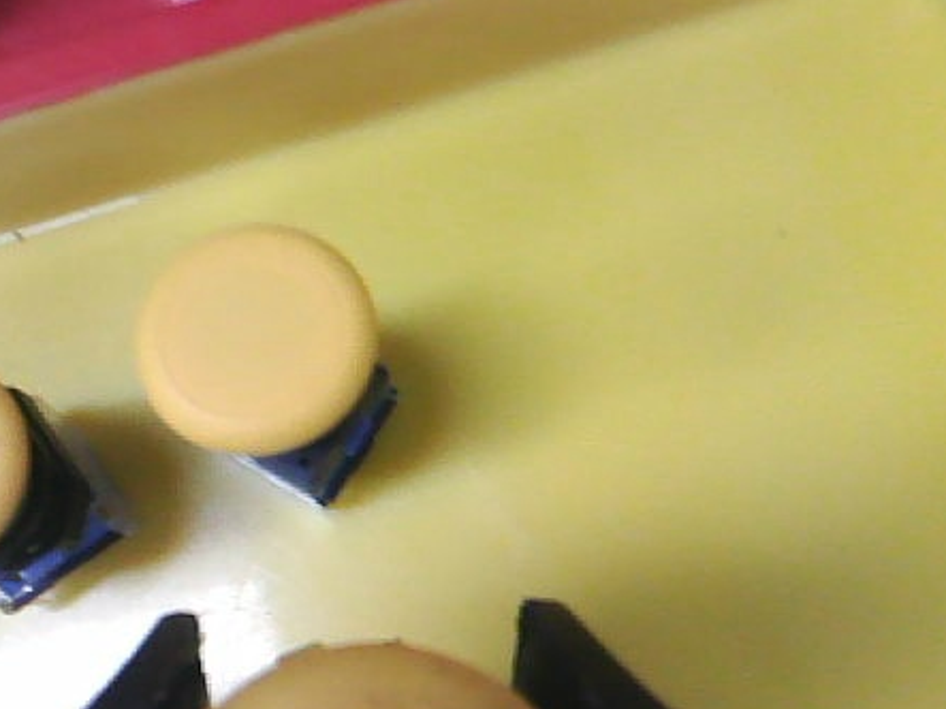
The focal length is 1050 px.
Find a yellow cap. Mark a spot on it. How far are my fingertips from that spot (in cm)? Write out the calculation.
Where the fingertips would meet: pixel (382, 691), depth ≈ 11.7 cm
Yellow cap: pixel (257, 336), depth ≈ 16.1 cm
Forward = object depth − fingertip depth = 16.1 − 11.7 = 4.4 cm
Right of the fingertips ≈ -1.8 cm
Down from the fingertips ≈ -4.2 cm
Distance = √(forward² + right² + down²) = √(4.4² + (-1.8)² + (-4.2)²) = 6.3 cm
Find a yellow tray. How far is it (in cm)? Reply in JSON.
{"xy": [678, 191], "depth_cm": 24.5}
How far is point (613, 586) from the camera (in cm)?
22.6
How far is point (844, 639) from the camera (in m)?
0.222
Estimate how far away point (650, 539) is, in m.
0.228
